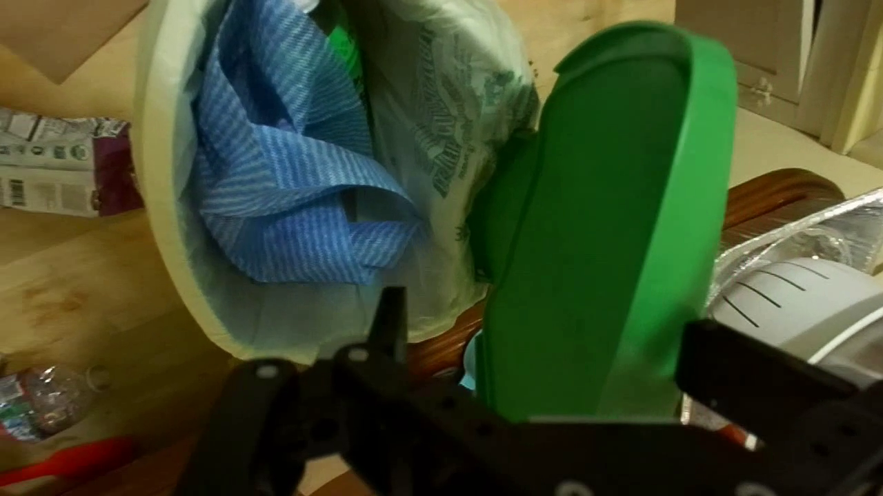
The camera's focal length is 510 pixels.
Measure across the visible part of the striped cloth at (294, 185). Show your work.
Physical size ≈ 17.8 cm
Opposite edges: (219, 30), (341, 282)
Apparent size = √((341 − 219)² + (282 − 30)²) = 280 px
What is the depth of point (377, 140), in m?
0.375
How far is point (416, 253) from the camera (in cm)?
36.7
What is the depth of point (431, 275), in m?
0.359
